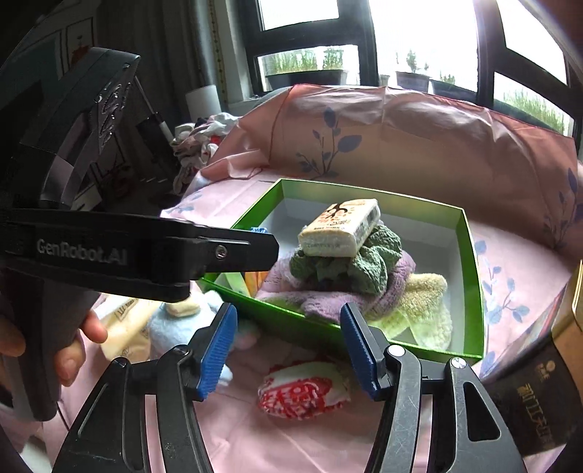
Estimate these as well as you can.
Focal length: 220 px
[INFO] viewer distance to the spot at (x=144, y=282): 61 millimetres.
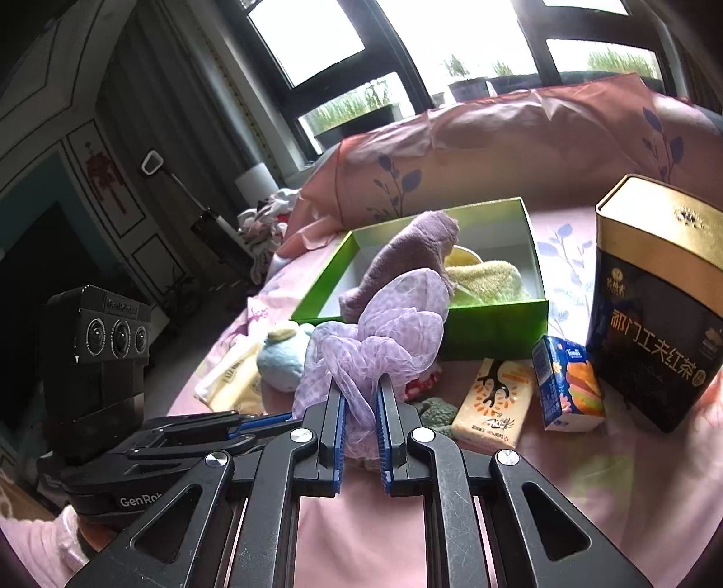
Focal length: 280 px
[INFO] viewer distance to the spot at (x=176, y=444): 127 millimetres.
